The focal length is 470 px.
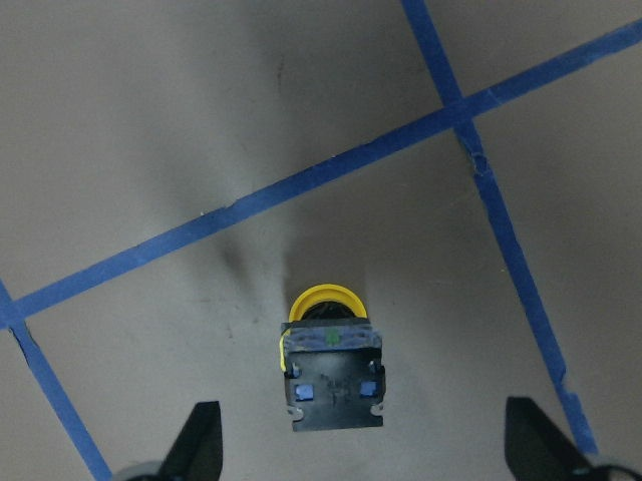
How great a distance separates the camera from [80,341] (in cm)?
22.9

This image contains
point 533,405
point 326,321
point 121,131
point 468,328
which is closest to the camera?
point 533,405

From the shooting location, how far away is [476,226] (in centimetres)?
22.9

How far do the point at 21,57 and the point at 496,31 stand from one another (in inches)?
8.59

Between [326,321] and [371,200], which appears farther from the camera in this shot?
[371,200]

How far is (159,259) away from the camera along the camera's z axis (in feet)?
0.739

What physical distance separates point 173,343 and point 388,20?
0.611 ft

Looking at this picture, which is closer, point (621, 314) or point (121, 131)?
point (121, 131)

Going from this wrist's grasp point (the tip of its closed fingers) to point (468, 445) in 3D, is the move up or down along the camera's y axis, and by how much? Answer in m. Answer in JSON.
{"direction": "down", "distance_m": 0.050}

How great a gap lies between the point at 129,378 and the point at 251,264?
8.5cm

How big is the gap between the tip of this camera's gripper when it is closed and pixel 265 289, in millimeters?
88

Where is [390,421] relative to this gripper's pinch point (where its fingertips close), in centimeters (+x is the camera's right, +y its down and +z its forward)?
(2.3, 3.6, 8.3)

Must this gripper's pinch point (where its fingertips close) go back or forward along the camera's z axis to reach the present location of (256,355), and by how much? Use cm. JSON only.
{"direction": "forward", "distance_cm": 7.4}

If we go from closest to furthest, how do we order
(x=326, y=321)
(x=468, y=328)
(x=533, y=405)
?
(x=533, y=405), (x=326, y=321), (x=468, y=328)

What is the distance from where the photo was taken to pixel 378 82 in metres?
0.218

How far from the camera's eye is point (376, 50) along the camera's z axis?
0.709 ft

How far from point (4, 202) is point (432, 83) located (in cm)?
20.9

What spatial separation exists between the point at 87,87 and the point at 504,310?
227 mm

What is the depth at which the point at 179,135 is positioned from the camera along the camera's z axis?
0.218 meters

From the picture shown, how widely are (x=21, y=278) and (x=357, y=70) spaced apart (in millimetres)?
189

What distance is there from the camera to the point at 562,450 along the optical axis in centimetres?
11.2

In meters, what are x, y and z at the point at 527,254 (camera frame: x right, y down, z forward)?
(0.102, 0.006, 0.233)

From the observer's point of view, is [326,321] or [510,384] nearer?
[326,321]

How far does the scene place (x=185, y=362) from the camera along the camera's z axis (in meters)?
0.233

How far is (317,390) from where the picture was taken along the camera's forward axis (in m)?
0.162

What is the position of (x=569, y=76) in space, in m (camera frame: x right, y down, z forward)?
(0.117, -0.079, 0.221)

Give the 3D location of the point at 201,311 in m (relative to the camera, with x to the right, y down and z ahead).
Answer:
(-0.061, 0.034, 0.230)
